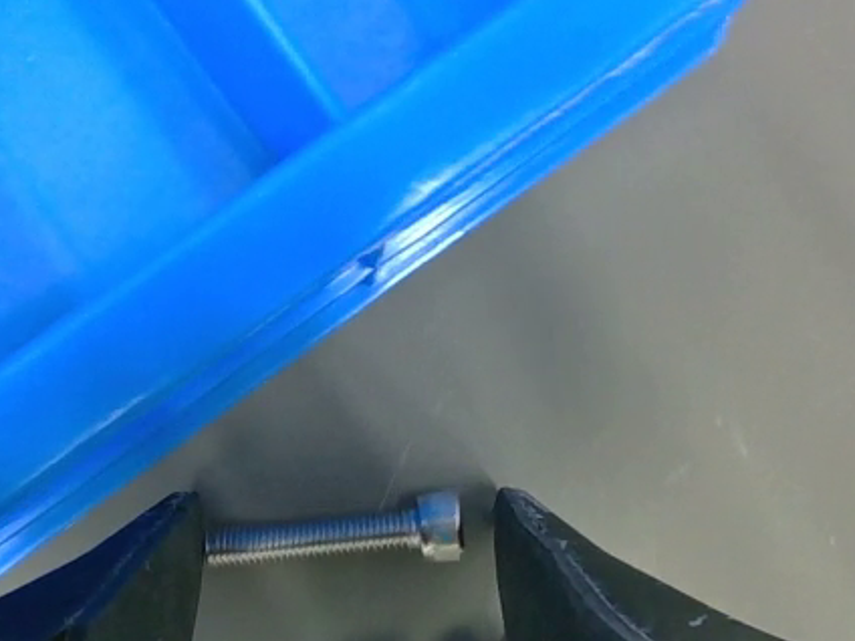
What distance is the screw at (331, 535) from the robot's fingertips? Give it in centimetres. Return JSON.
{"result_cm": 0.6}
